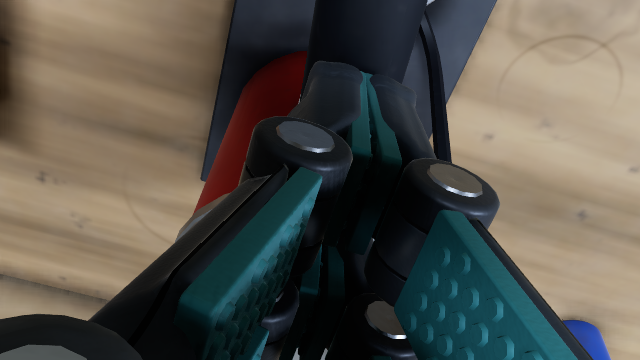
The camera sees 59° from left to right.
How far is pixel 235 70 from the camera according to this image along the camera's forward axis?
496 millimetres

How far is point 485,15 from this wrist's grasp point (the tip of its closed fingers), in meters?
0.370

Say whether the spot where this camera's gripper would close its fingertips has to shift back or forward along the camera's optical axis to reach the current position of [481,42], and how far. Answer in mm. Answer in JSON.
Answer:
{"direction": "forward", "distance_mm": 341}

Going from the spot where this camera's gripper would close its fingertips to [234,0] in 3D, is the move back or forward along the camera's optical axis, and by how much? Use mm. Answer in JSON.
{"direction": "forward", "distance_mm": 337}

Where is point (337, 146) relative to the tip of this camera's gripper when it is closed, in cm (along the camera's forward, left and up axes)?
(-4.2, 0.0, 0.8)

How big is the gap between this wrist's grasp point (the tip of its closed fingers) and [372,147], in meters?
0.033

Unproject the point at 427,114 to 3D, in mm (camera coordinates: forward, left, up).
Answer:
(507, -97, 59)

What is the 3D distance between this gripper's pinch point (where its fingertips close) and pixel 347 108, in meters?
0.030

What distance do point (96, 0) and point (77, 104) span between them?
0.111m

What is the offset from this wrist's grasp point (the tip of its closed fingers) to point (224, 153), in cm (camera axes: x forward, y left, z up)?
(26.6, 7.0, 2.2)

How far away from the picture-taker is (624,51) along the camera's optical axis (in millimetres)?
465

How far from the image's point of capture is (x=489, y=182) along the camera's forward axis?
1.824 feet

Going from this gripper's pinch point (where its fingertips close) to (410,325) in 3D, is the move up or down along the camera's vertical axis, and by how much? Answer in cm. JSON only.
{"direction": "down", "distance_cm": 1.8}

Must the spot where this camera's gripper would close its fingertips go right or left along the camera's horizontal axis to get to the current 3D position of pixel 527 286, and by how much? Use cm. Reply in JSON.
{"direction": "right", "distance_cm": 2.3}

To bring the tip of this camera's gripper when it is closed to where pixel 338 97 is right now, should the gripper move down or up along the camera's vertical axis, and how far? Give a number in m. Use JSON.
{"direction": "up", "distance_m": 0.019}

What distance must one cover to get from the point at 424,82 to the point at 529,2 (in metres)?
0.103

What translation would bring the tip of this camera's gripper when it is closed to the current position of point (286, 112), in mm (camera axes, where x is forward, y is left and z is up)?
(267, 26, 51)

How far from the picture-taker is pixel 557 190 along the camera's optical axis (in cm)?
55.5

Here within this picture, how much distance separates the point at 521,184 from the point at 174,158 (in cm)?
34.7

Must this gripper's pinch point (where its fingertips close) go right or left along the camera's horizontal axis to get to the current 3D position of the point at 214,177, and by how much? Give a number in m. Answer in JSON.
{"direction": "left", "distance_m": 0.073}
